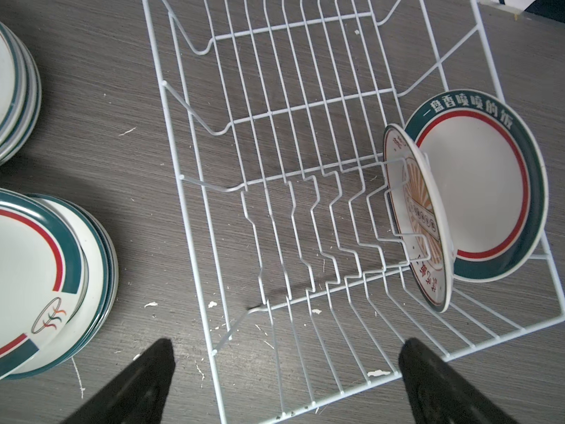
The camera depth at point 305,77 is 13.4 inches.
The green-rimmed plate at pixel 479,183 has a depth from the camera of 8.3 inches.
In the depth comparison of point 511,262 and point 27,356, the closer one is point 511,262.
The camera depth at point 540,342 is 12.6 inches.
Point 137,404 and the green-rimmed plate at pixel 479,183 sit about 10.9 inches from each other.
The estimated depth of point 356,228 from the camera is 12.6 inches.
Between point 115,340 and point 137,404, the one more in the foreground is point 137,404.
